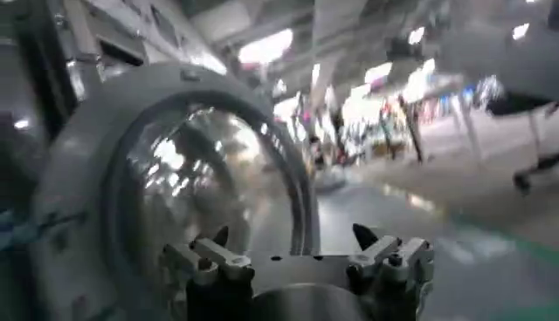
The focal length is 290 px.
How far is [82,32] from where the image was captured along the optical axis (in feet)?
1.649

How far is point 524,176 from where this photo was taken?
1565 millimetres

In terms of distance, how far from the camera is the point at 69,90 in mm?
457

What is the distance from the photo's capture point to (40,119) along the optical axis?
40.1 cm

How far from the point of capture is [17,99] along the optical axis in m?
0.377

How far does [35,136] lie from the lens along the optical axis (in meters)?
0.380

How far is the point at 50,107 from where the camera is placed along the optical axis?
0.423m

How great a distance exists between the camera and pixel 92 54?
1.666 feet

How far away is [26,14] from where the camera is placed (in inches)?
17.11
